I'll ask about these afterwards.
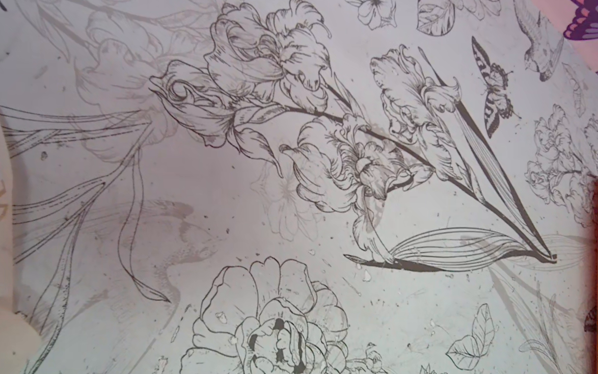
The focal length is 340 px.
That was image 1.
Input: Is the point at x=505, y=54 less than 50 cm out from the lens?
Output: Yes
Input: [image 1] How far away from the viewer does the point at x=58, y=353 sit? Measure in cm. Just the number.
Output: 14.3
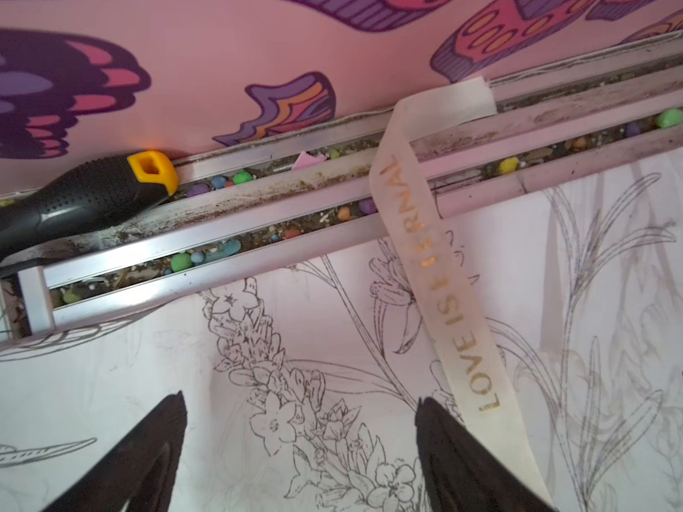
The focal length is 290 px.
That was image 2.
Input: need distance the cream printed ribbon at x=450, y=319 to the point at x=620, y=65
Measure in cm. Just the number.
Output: 22.5
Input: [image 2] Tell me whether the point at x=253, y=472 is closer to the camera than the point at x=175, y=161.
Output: Yes
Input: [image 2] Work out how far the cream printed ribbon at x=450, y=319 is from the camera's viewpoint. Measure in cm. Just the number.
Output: 13.8
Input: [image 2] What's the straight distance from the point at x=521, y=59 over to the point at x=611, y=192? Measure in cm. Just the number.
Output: 8.7
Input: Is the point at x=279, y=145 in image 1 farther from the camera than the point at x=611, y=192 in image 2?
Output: Yes
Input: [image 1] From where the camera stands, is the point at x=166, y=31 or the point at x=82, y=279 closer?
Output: point at x=82, y=279
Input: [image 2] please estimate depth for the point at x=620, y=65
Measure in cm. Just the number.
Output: 22.8
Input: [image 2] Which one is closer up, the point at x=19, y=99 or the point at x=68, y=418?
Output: point at x=19, y=99
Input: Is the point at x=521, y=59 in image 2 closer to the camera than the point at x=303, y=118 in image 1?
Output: Yes
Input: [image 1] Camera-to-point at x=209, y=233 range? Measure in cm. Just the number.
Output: 19.2
